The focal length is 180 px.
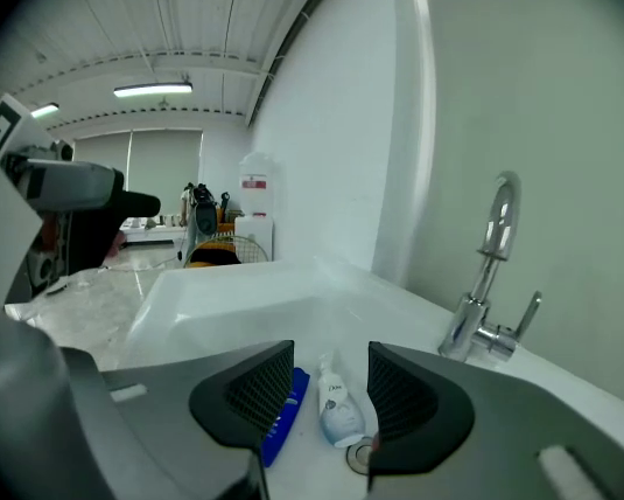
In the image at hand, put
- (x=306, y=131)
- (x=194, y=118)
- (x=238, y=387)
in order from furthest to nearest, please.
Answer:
(x=194, y=118) → (x=306, y=131) → (x=238, y=387)

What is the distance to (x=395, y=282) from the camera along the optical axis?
48.5 centimetres

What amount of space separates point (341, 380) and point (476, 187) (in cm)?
52.0

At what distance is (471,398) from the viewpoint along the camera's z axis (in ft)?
0.097

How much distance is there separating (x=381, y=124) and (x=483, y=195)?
30.0 cm

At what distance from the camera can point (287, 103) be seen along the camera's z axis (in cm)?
111.1

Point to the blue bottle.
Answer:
[282, 415]

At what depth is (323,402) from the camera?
24.0cm

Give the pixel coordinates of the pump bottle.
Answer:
(337, 403)

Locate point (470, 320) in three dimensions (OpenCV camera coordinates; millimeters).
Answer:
(208, 93, 167)

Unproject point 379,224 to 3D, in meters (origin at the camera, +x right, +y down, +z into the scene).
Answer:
(0.163, -0.062, 0.403)

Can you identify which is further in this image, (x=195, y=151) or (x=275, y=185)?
(x=195, y=151)

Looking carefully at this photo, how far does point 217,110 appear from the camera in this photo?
2928 millimetres

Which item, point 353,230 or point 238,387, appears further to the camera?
point 353,230

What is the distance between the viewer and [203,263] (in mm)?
1017

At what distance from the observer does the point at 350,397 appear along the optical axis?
0.247 m

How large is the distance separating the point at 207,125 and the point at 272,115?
2.588 meters

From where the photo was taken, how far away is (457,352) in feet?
0.584

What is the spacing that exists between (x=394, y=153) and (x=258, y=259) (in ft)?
3.555
